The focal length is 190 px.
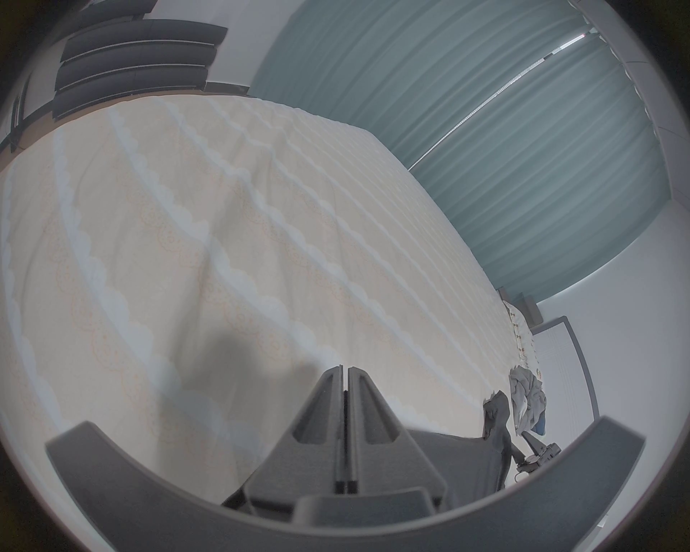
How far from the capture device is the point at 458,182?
112.4cm

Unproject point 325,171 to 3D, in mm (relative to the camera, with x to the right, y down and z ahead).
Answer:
(-31, -175, 289)

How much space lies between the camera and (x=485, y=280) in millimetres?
903

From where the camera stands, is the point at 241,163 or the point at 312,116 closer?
the point at 241,163

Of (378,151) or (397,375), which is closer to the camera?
(397,375)

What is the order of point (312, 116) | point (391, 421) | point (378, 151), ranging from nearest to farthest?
point (391, 421)
point (312, 116)
point (378, 151)

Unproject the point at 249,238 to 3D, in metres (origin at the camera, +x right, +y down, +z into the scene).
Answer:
(-0.078, -0.031, 0.143)

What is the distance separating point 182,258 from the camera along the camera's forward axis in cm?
10.1

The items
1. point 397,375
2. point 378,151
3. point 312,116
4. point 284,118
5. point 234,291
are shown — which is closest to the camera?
point 234,291

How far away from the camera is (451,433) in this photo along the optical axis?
0.181 meters

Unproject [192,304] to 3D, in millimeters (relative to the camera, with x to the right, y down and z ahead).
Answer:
(-93, 18, 94)

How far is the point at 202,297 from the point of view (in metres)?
0.101

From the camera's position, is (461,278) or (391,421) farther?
(461,278)

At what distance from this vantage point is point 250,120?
23.2 cm

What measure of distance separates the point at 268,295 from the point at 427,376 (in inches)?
8.15

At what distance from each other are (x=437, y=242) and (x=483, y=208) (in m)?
1.063

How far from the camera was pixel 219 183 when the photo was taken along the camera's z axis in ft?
0.483

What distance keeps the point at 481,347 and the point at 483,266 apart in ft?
4.512

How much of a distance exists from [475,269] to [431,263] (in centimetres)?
63.6

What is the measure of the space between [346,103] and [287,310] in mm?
1625

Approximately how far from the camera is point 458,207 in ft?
4.003

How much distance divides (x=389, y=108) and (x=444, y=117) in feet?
1.261

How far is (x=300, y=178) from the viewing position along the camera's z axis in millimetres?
234
